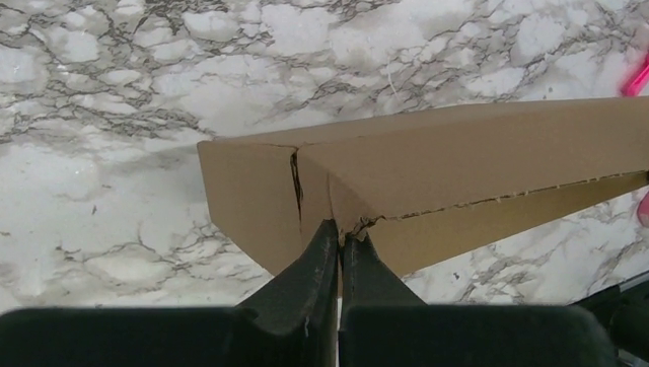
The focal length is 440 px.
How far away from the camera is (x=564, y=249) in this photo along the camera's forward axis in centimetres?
51.1

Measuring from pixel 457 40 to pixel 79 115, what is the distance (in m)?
0.33

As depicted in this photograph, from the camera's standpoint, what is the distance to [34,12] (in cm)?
30.9

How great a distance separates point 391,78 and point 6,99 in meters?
0.29

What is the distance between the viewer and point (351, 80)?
1.272ft

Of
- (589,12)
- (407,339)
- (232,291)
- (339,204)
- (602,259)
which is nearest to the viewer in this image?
(407,339)

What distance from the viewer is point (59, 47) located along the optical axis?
31.6 centimetres

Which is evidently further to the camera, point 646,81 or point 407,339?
point 646,81

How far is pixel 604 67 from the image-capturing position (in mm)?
486

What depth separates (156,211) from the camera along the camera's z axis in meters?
0.35

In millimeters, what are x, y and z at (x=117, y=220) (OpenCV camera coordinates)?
(-155, 28, 347)

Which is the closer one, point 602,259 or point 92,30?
point 92,30

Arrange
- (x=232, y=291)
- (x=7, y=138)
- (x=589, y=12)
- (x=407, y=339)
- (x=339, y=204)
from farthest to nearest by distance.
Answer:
(x=589, y=12) > (x=232, y=291) > (x=7, y=138) > (x=339, y=204) > (x=407, y=339)

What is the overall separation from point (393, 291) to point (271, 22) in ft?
1.04

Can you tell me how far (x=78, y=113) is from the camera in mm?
327

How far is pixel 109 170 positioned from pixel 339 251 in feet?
0.90

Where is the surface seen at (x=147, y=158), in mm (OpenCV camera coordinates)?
(-133, -19, 347)

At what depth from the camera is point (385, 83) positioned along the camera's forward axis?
399 millimetres

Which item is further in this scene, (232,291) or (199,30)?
(232,291)

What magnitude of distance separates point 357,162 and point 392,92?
27.0cm

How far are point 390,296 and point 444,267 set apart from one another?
0.40 m

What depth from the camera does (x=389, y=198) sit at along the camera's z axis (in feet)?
0.45

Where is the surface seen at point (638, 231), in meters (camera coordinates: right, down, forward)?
(0.424, 0.066, 0.554)
